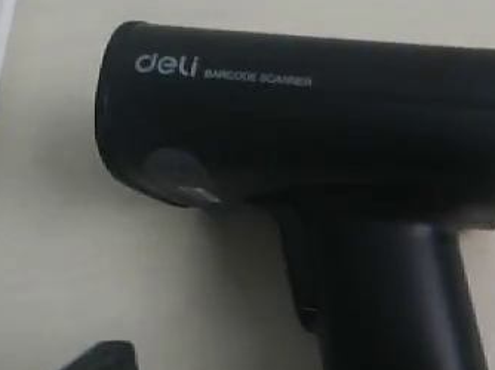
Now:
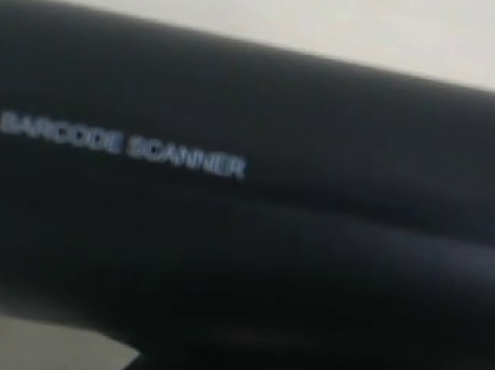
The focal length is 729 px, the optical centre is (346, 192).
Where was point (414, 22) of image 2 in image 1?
out of view
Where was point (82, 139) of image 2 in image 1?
moved
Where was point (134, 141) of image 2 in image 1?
moved
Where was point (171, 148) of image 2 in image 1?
moved
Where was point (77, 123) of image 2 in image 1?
moved
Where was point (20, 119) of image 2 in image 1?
moved
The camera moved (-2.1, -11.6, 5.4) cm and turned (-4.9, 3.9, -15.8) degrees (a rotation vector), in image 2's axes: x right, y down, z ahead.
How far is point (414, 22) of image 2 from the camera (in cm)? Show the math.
In image 1: out of view, so can't triangulate
Depth ≈ 20.7 cm
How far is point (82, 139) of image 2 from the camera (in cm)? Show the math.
In image 1: it moved, so can't triangulate
Depth ≈ 7.3 cm
